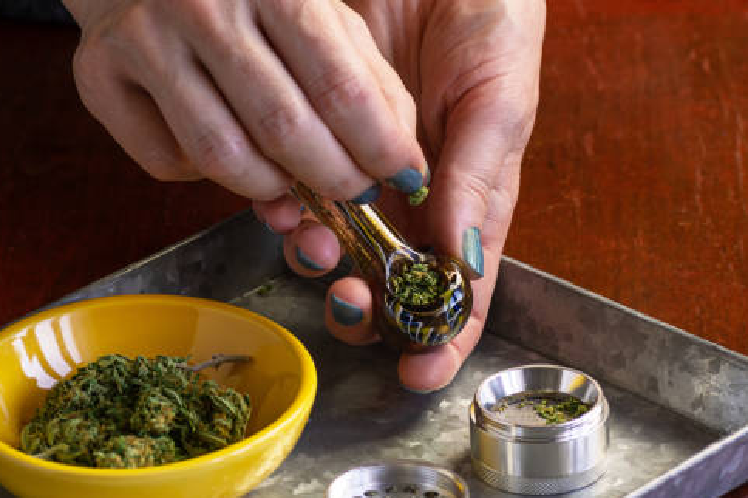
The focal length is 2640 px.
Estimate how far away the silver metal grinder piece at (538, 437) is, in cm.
98.4
